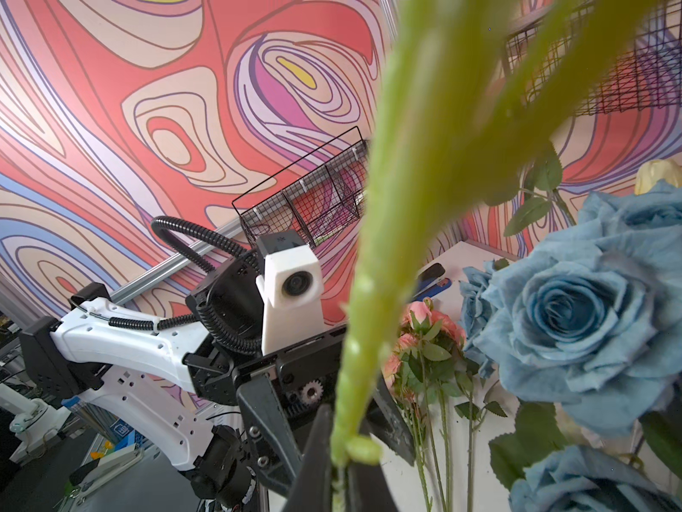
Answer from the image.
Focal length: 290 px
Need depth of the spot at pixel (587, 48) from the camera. It's 6.5 centimeters away.
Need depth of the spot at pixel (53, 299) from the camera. It's 63.4 centimeters away.
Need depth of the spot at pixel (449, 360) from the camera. It's 53.7 centimeters away.
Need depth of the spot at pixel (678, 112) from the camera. It's 36.4 centimeters away.
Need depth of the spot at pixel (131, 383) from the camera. It's 42.4 centimeters away.
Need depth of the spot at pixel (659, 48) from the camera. It's 34.3 centimeters away.
